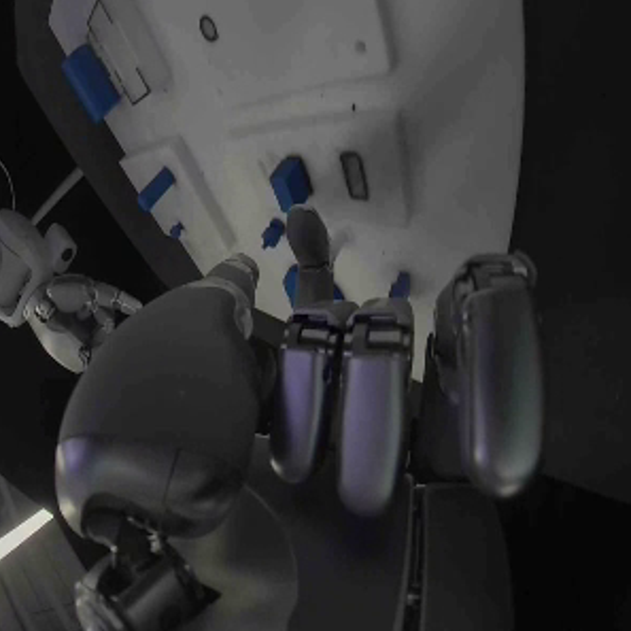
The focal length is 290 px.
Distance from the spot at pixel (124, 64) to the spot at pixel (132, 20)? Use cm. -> 3.0 centimetres
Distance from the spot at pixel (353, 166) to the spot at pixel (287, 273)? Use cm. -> 13.4 centimetres
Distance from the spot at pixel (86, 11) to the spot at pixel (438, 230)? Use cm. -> 31.3 centimetres
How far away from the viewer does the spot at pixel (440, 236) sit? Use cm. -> 15.1 centimetres
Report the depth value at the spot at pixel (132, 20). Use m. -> 0.126 metres
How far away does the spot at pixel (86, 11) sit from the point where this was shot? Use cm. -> 13.9 centimetres
